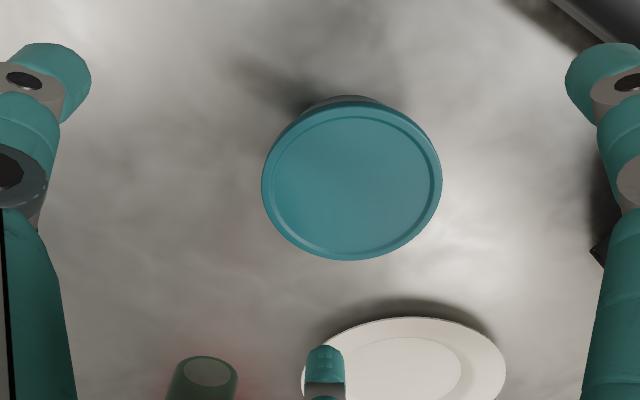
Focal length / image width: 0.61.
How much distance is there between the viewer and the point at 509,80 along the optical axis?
9.46 inches

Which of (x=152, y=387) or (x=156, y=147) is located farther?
(x=152, y=387)

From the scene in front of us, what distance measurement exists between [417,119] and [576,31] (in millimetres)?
99

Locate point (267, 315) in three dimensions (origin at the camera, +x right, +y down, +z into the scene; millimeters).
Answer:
(-48, 105, 360)

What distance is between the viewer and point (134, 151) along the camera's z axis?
0.888 ft

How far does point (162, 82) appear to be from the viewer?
244 mm

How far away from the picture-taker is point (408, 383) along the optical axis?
0.407m

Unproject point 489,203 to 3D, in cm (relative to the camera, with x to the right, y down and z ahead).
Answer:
(12.4, 0.3, 29.0)

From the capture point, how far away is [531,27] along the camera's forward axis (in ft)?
0.734

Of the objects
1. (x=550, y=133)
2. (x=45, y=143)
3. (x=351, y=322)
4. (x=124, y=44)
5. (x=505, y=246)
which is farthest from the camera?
(x=351, y=322)

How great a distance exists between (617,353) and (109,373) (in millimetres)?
469

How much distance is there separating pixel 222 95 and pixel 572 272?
1.007 feet

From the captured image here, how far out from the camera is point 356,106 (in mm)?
200

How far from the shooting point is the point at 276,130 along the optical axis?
26.1cm

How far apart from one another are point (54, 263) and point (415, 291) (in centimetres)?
30.4

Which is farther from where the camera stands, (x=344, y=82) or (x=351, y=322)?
(x=351, y=322)

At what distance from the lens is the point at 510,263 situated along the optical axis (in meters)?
0.321

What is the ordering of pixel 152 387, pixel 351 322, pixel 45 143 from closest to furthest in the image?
pixel 45 143, pixel 351 322, pixel 152 387

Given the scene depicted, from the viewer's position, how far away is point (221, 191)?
287 mm

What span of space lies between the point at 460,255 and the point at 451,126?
114 mm

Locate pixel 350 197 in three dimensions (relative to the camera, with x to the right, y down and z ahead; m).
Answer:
(0.018, -0.001, 0.231)

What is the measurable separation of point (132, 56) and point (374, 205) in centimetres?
16.9
